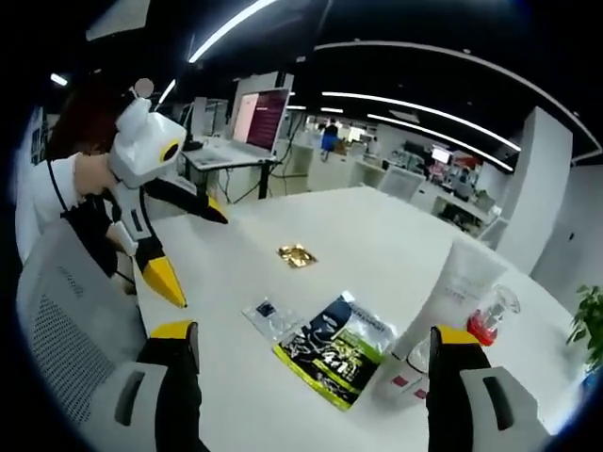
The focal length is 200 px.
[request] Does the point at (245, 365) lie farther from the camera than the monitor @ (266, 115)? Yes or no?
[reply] no
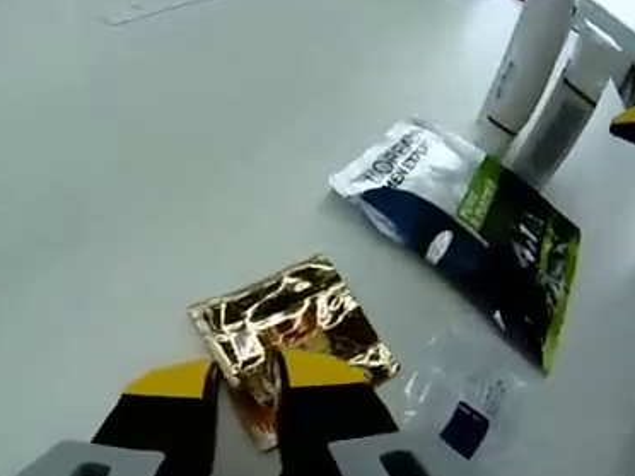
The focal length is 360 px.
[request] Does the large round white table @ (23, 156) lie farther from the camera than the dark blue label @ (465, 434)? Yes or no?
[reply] yes
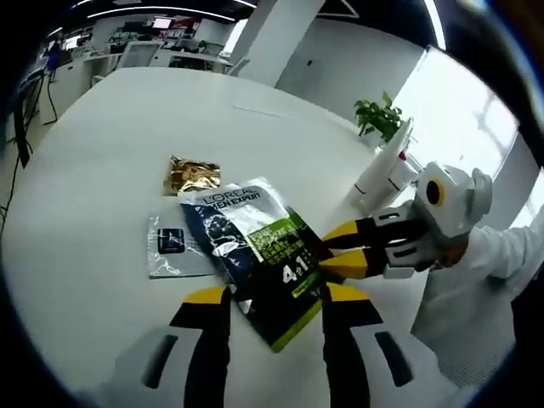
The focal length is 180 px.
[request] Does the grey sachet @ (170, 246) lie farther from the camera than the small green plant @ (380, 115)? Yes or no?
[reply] no
